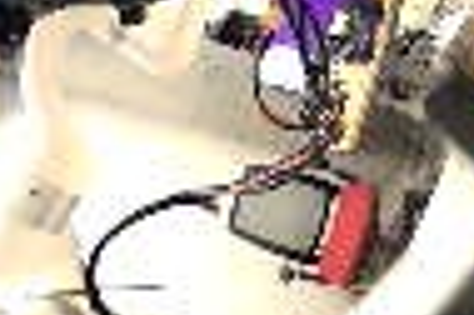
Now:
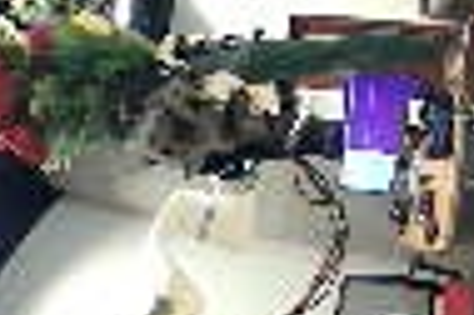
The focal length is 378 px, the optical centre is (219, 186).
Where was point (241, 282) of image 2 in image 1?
[145, 165]
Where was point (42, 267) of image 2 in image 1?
out of view
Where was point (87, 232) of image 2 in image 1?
out of view
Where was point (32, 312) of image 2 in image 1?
out of view
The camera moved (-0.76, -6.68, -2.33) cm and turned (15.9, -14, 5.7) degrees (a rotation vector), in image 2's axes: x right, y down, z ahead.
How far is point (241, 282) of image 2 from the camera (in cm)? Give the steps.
In image 1: (145, 165)
Lens distortion: small
Corrected for the turn = (145, 165) rotated by (-15.9, 14, -5.7) degrees = (242, 274)
Parallax in y = 274 - 282 = -8 px, too small to triangulate
Depth by eye ≈ 244.5 cm
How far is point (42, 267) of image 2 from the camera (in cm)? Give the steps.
In image 1: out of view, so can't triangulate
Depth by eye ≈ 288.3 cm
